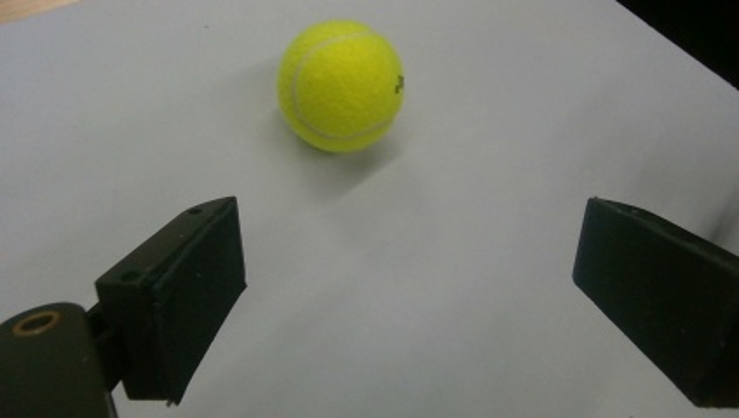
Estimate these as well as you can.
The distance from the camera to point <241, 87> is 227mm.
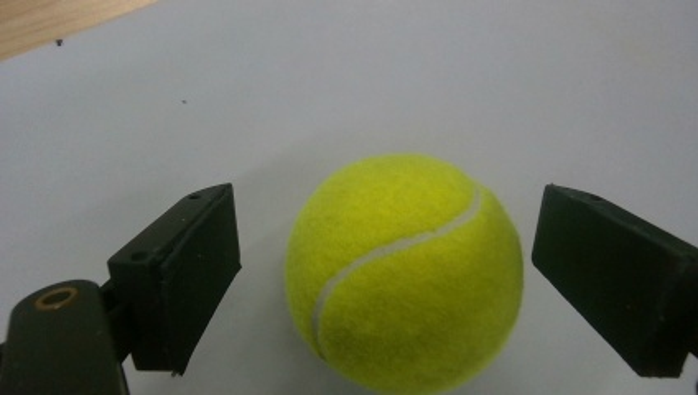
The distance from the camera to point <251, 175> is 143mm.
